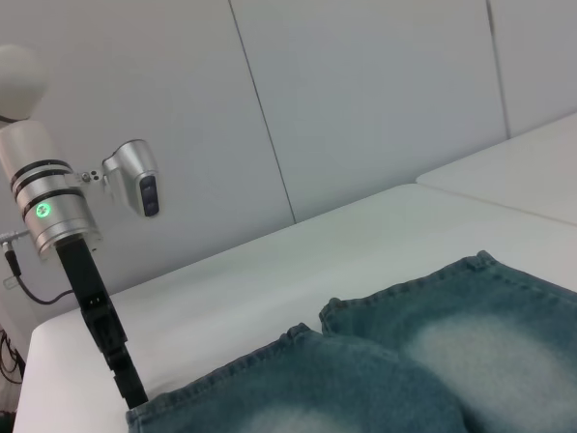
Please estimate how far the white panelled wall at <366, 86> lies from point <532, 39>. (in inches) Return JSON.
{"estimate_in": 11.2}

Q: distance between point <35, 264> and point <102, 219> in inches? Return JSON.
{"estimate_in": 4.0}

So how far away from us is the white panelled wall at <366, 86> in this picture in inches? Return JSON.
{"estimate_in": 34.0}

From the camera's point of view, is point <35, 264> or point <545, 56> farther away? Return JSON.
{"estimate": "point <545, 56>"}

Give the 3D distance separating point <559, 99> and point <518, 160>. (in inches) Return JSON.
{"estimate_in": 7.8}

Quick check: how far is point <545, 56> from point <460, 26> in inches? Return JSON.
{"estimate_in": 6.5}

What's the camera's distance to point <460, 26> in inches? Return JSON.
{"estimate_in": 34.7}

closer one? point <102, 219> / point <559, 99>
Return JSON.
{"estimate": "point <102, 219>"}

